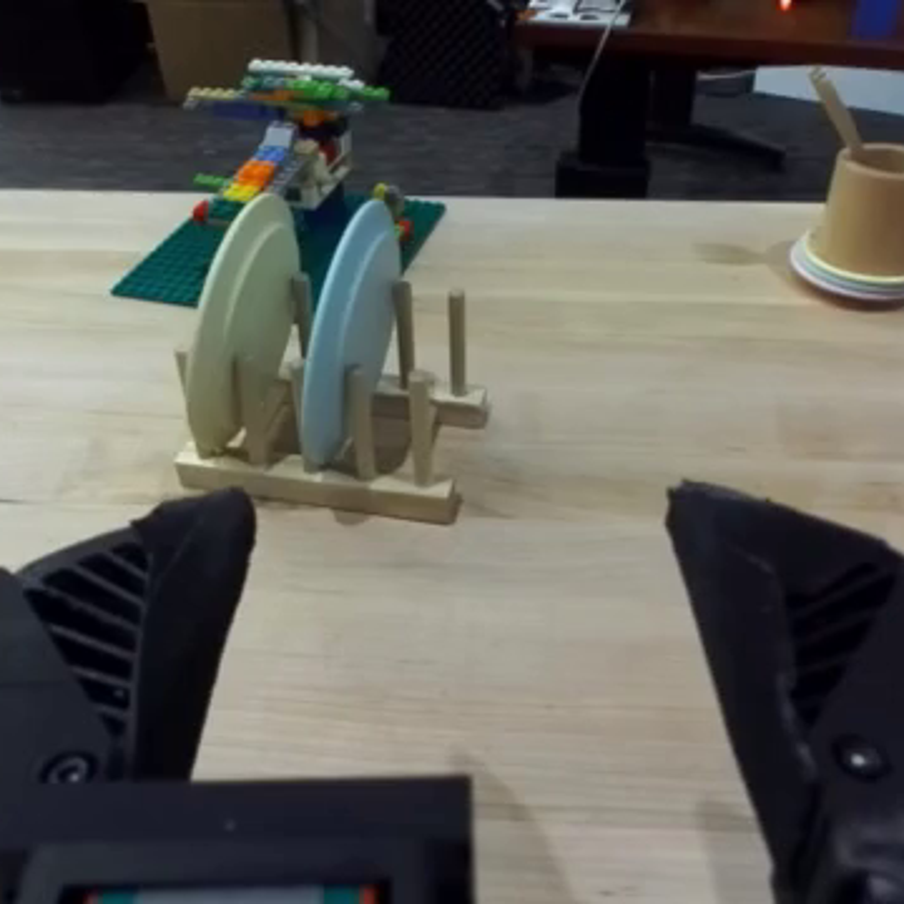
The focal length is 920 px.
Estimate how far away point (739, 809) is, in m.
0.30
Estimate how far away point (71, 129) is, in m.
3.03
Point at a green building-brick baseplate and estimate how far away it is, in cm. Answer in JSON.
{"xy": [169, 277], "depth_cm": 55.8}
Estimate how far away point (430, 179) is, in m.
2.67
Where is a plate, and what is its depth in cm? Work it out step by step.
Position in the image: (352, 330)
Opposite edges: (315, 464), (385, 207)
Span in pixels = sqrt((385 - 315)^2 + (464 - 207)^2) = 266 px
True span ≈ 10.9 cm
Depth = focal length * true span / span in pixels = 920 * 10.9 / 266 = 37.7 cm
